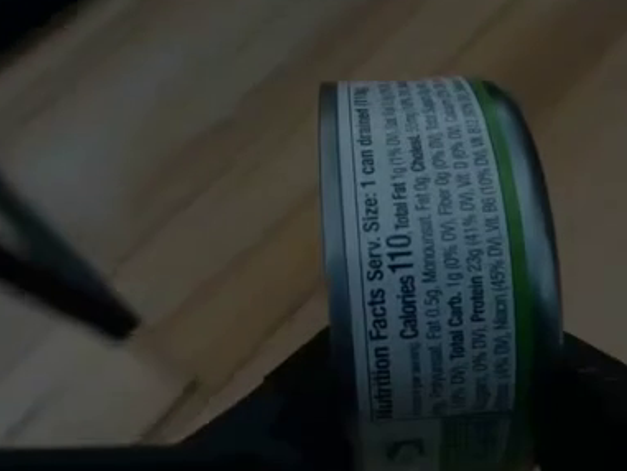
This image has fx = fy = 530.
Prompt: What's the depth of the spot at pixel (405, 402) in this frame? Report lengths in mm.
Response: 80

Prompt: What's the depth of the spot at pixel (12, 107) in this frame? Report lengths in mm.
Response: 293

Prompt: What's the depth of the spot at pixel (178, 374) in this frame? Report lengths in mm.
Response: 184

Prompt: What's the depth of the spot at pixel (433, 242) in this frame? Report lengths in mm.
Response: 77

Prompt: What's the depth of the spot at pixel (4, 112) in this frame? Report lengths in mm.
Response: 292

Prompt: What's the depth of the spot at pixel (382, 17) in this frame? Report lengths in mm.
Response: 252

Prompt: Roughly how far is the spot at pixel (405, 402) from the spot at pixel (178, 374) in the actual scene? Report lengths in mm.
Response: 121

